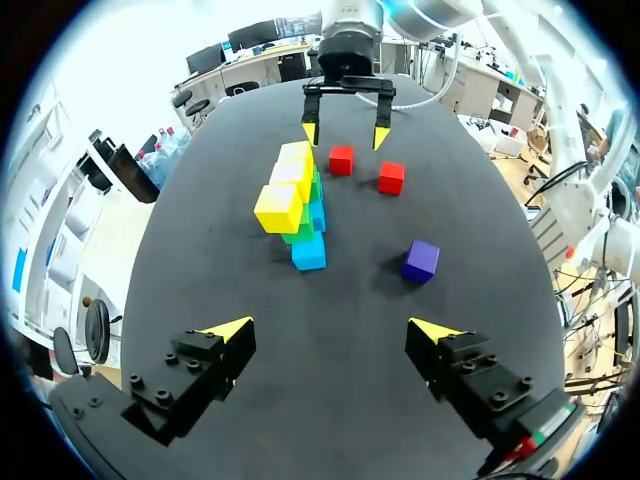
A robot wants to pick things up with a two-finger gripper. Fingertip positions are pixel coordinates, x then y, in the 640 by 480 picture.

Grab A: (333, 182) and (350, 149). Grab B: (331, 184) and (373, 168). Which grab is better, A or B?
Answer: A

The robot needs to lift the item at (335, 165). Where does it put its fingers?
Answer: [[327, 173], [356, 157]]

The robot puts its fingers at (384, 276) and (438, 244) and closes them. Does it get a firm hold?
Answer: Yes

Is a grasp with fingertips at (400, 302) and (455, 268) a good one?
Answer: No

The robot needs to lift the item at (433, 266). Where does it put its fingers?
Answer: [[395, 257], [438, 273]]

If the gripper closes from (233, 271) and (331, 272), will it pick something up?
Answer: No

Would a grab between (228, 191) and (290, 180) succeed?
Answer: No

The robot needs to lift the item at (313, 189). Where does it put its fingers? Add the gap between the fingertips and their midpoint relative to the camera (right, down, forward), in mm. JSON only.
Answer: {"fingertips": [[245, 224], [334, 222]], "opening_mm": 85, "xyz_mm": [-38, -19, 186]}

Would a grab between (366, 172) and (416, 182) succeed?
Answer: Yes

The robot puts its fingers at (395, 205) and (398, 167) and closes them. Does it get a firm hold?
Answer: Yes

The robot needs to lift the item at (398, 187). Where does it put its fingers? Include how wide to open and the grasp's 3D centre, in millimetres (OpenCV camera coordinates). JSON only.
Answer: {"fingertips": [[372, 179], [409, 187]], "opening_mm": 52, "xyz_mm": [83, -83, 269]}

